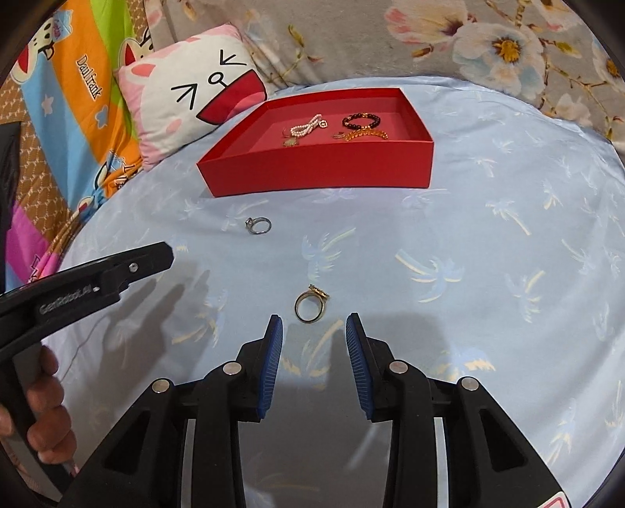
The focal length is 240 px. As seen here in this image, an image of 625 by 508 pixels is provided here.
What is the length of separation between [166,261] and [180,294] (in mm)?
55

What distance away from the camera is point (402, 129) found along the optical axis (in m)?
0.298

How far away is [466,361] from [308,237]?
147 mm

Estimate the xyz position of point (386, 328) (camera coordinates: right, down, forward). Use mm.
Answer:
(44, 39, 137)

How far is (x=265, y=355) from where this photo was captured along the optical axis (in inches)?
3.40

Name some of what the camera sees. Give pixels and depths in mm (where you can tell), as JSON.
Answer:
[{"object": "red tray", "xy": [320, 176], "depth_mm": 221}, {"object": "silver ring", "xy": [259, 226]}, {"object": "gold ring", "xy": [311, 307]}, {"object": "colourful striped blanket", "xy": [74, 102]}]

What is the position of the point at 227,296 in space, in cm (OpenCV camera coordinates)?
(-6.5, 2.5, 17.4)

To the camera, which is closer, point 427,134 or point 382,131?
point 427,134

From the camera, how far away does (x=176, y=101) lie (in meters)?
0.380

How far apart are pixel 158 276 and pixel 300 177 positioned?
171mm

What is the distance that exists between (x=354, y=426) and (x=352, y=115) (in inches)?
15.98

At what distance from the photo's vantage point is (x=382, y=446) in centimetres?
9.5

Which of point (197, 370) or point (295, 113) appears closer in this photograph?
point (197, 370)

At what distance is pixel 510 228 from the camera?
161 mm

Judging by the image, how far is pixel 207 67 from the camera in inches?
14.88

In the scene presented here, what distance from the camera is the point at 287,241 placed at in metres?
0.197

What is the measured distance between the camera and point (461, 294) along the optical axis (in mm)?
138

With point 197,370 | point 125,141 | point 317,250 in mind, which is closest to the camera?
point 197,370
